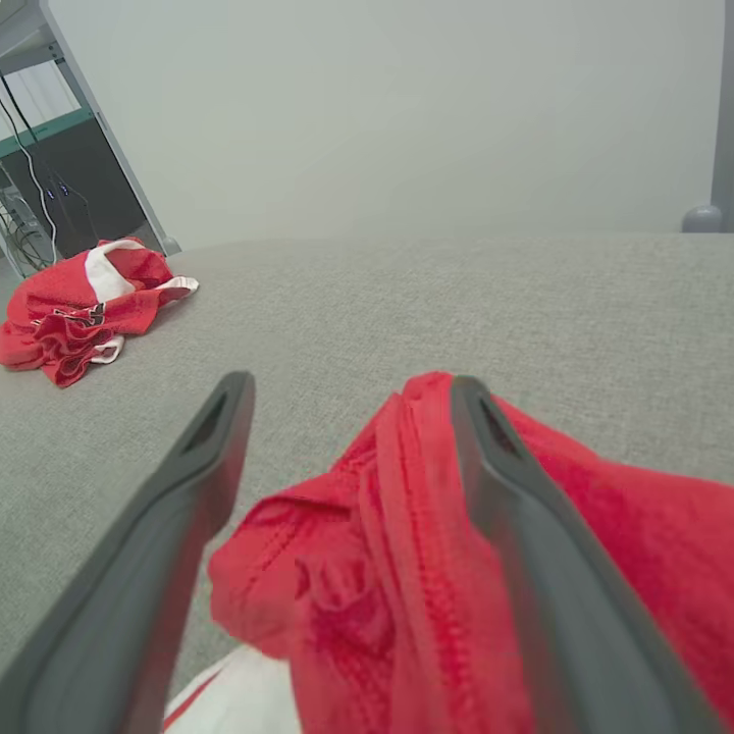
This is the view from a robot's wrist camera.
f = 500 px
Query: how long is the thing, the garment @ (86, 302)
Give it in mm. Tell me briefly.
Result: About 148 millimetres, I think.
